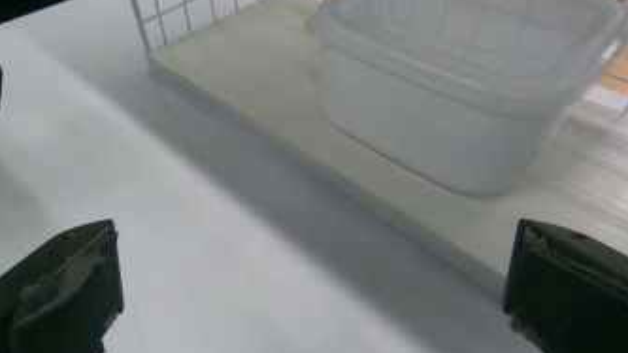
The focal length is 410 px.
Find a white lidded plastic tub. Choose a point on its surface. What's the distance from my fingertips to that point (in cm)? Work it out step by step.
Where the fingertips would meet: pixel (309, 235), depth ≈ 11.2 cm
White lidded plastic tub: pixel (462, 78), depth ≈ 16.2 cm
Forward = object depth - fingertip depth = 16.2 - 11.2 = 5.0 cm
Right of the fingertips ≈ 6.5 cm
Down from the fingertips ≈ -5.9 cm
Total distance = sqrt(forward^2 + right^2 + down^2) = sqrt(5.0^2 + 6.5^2 + (-5.9)^2) = 10.1 cm
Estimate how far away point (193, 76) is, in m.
0.283
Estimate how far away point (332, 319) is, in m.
0.183
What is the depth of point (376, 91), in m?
0.199
